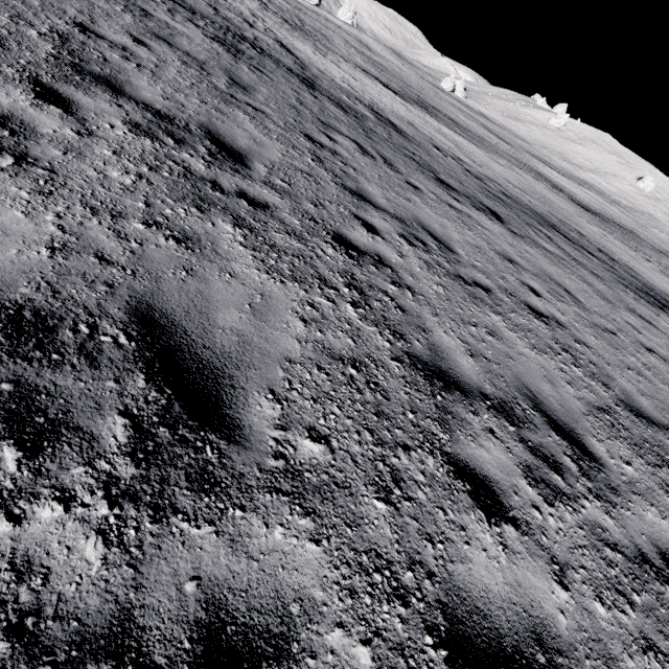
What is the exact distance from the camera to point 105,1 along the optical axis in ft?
23.6

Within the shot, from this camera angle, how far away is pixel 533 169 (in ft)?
116

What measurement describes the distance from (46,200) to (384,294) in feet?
10.8

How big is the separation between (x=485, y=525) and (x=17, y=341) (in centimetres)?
321

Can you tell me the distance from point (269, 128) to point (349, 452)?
649cm

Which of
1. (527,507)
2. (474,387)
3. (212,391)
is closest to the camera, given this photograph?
(212,391)

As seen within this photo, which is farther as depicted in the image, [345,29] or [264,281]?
[345,29]

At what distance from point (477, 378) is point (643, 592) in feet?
6.98

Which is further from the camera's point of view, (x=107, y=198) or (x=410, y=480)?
(x=107, y=198)

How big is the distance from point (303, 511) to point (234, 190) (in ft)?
12.2

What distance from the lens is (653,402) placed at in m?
5.80

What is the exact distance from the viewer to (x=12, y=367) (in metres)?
1.72

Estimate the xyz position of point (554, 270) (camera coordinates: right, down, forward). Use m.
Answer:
(6.09, -1.78, 9.26)

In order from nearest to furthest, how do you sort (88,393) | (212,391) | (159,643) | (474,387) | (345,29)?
1. (159,643)
2. (88,393)
3. (212,391)
4. (474,387)
5. (345,29)

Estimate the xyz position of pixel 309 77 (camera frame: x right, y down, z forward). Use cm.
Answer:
(-95, -988, 1288)

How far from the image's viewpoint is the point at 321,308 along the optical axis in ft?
10.9

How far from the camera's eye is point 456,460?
277 cm

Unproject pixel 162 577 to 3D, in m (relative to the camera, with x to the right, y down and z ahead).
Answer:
(-0.74, 1.05, 1.45)

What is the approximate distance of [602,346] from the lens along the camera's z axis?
21.8 feet

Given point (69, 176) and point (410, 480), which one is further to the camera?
point (69, 176)

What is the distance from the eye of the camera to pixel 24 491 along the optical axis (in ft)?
4.68

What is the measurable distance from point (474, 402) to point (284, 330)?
2.09 meters

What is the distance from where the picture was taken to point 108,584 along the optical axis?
136 cm
